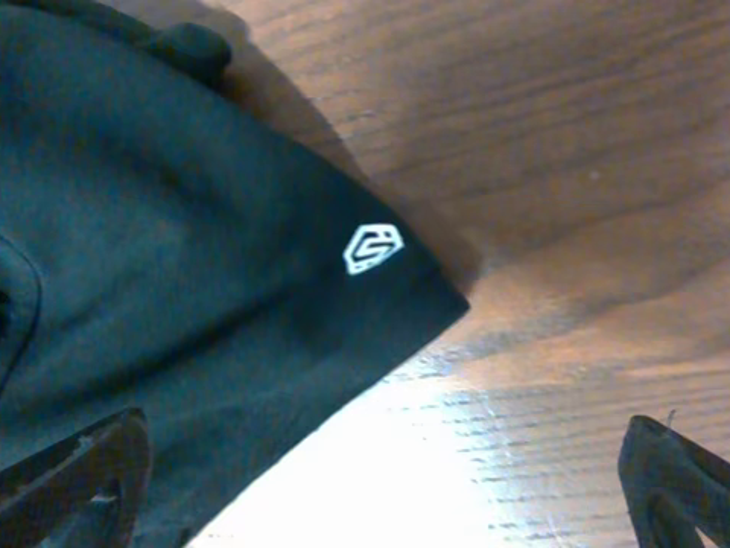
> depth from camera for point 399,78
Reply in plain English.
Seen from the camera, point 399,78 lies at a depth of 6.1 in.
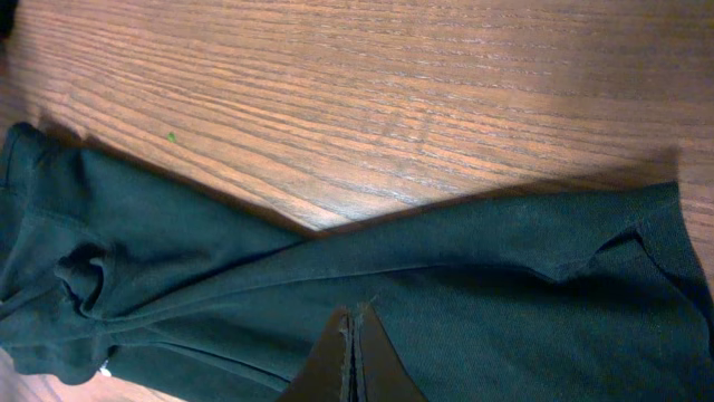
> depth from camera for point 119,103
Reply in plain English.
Seen from the camera, point 119,103 lies at a depth of 12.2 in.
